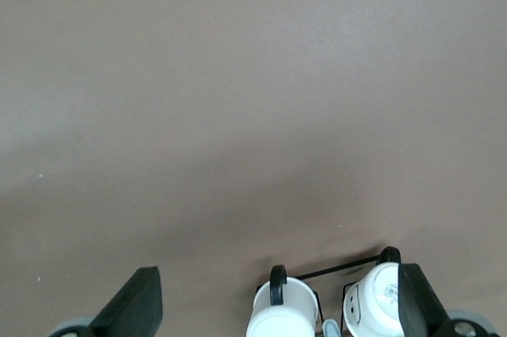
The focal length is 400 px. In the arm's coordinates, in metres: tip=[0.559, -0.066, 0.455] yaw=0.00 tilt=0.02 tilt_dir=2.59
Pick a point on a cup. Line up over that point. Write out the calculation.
Cup: at (282, 324)
Where the gripper would land: (303, 134)
Gap right in the picture ≈ -0.027 m
Gap up in the picture ≈ -0.221 m
Picture right, in the arm's axes = (cos(yaw), sin(yaw)) = (cos(0.00), sin(0.00)) = (1.000, 0.000)
Picture up, in the arm's axes = (-sin(yaw), cos(yaw)) = (0.000, 1.000)
Move = gap right * picture right + gap up * picture up = -0.027 * (1.000, 0.000) + (-0.221) * (0.000, 1.000) = (-0.027, -0.221) m
Target = tip + move = (0.559, -0.066) + (-0.027, -0.221) = (0.532, -0.287) m
Length of the move = sqrt((-0.027)^2 + (-0.221)^2) = 0.223 m
Already lined up (within 0.02 m)? 0.223 >= 0.02, so no
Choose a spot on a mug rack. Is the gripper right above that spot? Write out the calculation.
Mug rack: at (391, 254)
Where the gripper would land: (303, 134)
Gap right in the picture ≈ 0.125 m
Gap up in the picture ≈ -0.169 m
Picture right, in the arm's axes = (cos(yaw), sin(yaw)) = (cos(0.00), sin(0.00)) = (1.000, 0.000)
Picture up, in the arm's axes = (-sin(yaw), cos(yaw)) = (0.000, 1.000)
Move = gap right * picture right + gap up * picture up = 0.125 * (1.000, 0.000) + (-0.169) * (0.000, 1.000) = (0.125, -0.169) m
Target = tip + move = (0.559, -0.066) + (0.125, -0.169) = (0.684, -0.235) m
Length of the move = sqrt(0.125^2 + (-0.169)^2) = 0.210 m
Lined up (within 0.02 m)? 0.210 >= 0.02, so no
